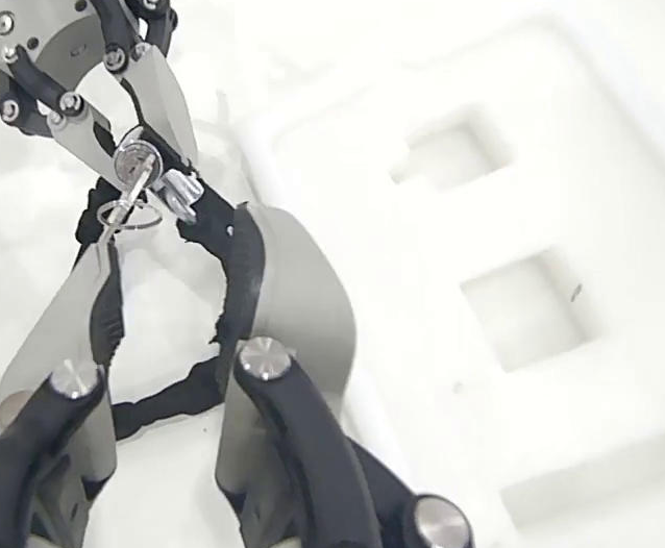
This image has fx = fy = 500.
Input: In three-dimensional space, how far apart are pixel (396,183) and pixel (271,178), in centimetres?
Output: approximately 7.1 centimetres
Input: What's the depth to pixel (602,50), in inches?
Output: approximately 12.3 inches
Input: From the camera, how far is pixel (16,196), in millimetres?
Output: approximately 340 millimetres
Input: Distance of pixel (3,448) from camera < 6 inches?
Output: yep
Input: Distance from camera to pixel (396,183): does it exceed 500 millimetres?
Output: nope
